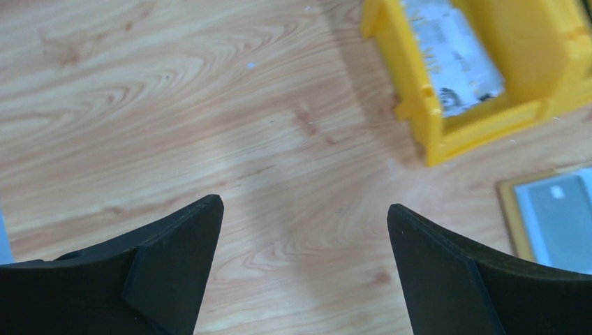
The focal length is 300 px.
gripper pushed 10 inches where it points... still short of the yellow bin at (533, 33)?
Nope
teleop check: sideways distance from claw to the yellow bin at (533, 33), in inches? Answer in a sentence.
The lateral offset of the yellow bin at (533, 33) from the gripper fingertips is 7.2 inches to the right.
